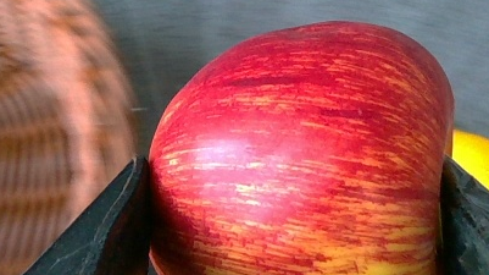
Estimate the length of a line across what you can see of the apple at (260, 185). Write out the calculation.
True size: about 4.9 cm
Opposite edges: (152, 184), (438, 189)
Size in the image = sqrt((438 - 152)^2 + (189 - 184)^2) = 286 px
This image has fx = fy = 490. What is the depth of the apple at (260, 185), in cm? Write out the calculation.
Depth = focal length * true size / size in the image = 490 * 4.9 / 286 = 8.4 cm
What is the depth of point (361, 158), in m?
0.079
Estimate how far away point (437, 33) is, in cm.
29.7
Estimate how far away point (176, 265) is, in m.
0.091
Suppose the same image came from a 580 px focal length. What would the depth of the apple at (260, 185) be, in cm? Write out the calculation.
Depth = focal length * true size / size in the image = 580 * 4.9 / 286 = 9.9 cm
